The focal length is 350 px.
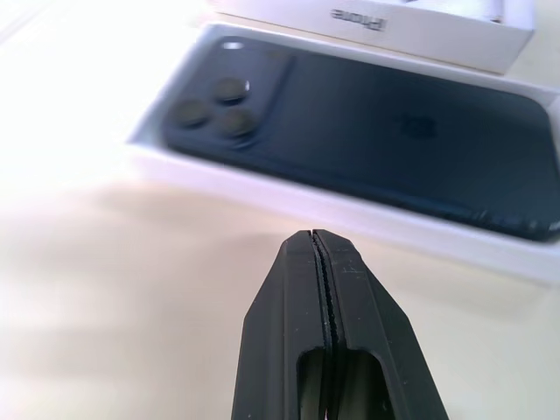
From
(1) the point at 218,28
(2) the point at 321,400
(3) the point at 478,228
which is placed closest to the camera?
(2) the point at 321,400

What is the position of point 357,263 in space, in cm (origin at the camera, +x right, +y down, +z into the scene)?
(1.7, 1.1, 7.4)

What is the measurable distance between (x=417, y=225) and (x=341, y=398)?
2.47 inches

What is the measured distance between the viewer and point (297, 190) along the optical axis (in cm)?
11.2

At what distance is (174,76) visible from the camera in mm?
140

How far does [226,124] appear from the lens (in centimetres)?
12.2

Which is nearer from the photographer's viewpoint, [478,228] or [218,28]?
[478,228]

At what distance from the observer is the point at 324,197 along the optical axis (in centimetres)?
11.0

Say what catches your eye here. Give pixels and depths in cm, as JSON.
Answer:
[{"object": "lid", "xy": [376, 20], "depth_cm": 16.2}]

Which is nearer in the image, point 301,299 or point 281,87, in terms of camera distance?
point 301,299

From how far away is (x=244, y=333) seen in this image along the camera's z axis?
2.53 inches

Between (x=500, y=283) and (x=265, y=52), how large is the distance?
125 millimetres

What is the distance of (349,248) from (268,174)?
0.045 m

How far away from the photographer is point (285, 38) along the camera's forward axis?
0.505ft

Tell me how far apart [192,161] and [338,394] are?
0.087 m

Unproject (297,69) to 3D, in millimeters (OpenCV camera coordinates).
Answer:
(7, -58, 139)

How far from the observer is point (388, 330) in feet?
0.200

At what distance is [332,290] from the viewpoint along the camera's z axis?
6.7 centimetres
